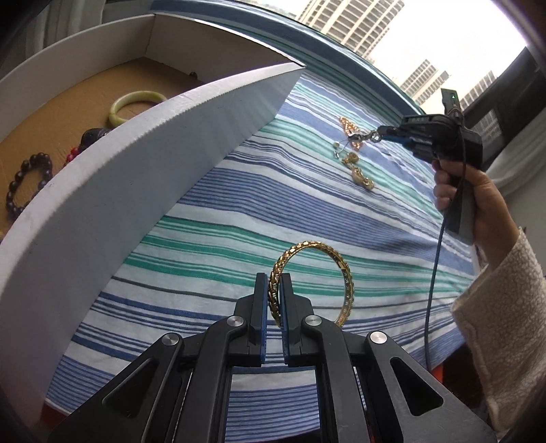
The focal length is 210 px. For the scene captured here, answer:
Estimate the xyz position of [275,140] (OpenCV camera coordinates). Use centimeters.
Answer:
(0.6, -11.3, 26.5)

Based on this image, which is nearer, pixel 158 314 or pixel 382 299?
pixel 158 314

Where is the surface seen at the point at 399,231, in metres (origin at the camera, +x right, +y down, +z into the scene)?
(0.212, 0.009, 0.304)

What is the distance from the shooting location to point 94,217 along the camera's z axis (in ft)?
0.236

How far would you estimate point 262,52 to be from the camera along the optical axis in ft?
0.681

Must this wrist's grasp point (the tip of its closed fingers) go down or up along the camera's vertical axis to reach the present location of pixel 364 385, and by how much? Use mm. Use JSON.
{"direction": "down", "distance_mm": 22}

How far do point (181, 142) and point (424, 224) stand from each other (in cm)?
47.7

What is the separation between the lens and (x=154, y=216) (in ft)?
0.474

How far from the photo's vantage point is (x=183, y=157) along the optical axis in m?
0.127

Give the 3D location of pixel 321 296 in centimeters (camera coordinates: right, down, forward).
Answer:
(4.8, 6.8, 19.1)

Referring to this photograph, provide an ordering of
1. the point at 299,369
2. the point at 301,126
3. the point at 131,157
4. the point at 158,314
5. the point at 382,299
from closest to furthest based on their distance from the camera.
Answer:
1. the point at 131,157
2. the point at 158,314
3. the point at 299,369
4. the point at 382,299
5. the point at 301,126

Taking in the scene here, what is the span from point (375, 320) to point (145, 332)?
231 millimetres

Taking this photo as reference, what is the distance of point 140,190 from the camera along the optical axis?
101mm

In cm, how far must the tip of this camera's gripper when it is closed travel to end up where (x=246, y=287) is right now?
4.3

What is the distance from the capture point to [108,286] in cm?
11.7

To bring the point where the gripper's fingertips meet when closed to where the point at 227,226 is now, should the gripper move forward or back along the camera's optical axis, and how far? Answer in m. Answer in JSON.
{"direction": "forward", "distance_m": 0.051}

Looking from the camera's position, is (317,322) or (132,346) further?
(132,346)

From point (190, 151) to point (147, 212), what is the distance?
0.052 metres

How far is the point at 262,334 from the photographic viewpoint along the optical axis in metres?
0.073

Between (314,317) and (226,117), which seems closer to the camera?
(314,317)

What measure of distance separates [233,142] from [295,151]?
101mm

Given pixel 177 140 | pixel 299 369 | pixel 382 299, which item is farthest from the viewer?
pixel 382 299

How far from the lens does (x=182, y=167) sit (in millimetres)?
136

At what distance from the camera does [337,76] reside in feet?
1.688

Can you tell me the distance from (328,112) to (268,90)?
283 millimetres

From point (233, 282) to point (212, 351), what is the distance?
103 mm

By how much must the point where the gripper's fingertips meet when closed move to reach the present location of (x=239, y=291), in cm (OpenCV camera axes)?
(-2.5, 1.7, 3.1)
